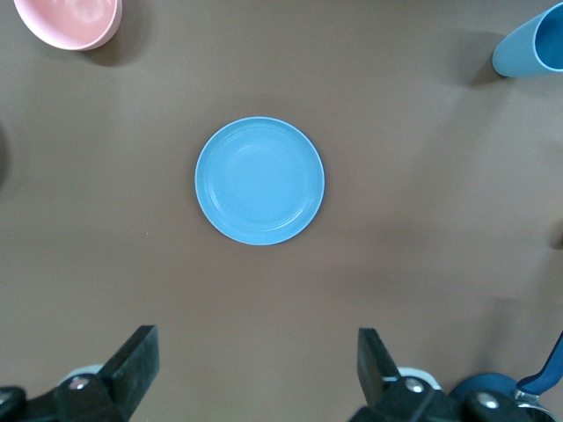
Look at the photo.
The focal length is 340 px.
How far in the gripper's pointing direction does the round mid-blue plate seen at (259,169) lie beyond the fingertips? Round it.
Answer:
About 15 inches.
Measure the sideways offset of the round mid-blue plate from the jaws. Round it.
Answer:
1 inch to the left.
Vertical misalignment, gripper frame, to the round mid-blue plate: how much and which way? Round it.
Answer:
3 inches up.
